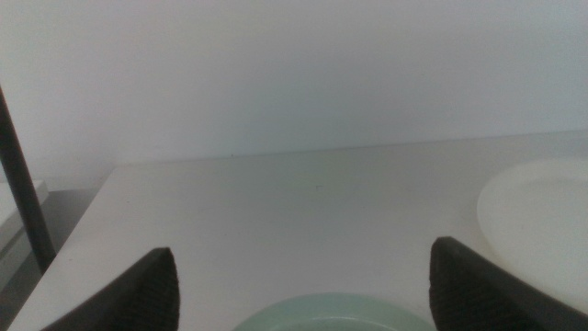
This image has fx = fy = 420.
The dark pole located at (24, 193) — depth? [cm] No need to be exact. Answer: Looks like 39 cm.
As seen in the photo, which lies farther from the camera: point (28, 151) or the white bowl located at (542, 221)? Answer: It's point (28, 151).
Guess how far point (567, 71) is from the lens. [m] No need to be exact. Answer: 0.64 m from the camera.
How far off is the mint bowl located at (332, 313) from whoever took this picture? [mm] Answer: 348 mm from the camera.
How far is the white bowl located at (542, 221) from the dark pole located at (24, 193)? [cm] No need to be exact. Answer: Somewhere around 53 cm.
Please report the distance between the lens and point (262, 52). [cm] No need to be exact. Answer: It's roughly 59 cm from the lens.
